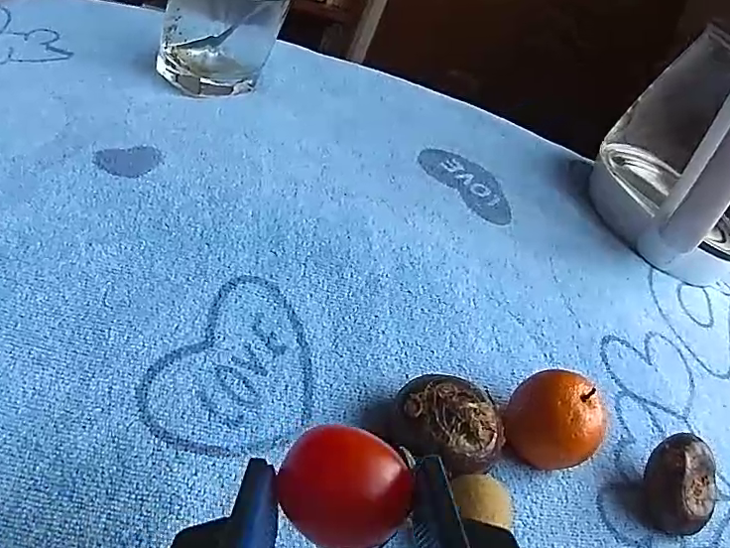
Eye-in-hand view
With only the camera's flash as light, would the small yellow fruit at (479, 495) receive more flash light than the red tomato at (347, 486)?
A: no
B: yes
A

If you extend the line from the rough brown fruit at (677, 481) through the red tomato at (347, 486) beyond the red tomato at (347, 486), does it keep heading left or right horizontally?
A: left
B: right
A

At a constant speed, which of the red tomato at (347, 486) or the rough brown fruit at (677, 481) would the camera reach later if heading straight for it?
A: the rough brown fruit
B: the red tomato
A

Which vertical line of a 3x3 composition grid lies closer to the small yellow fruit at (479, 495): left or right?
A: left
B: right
B

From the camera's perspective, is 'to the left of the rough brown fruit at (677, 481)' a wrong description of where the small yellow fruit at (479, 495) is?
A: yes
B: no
B

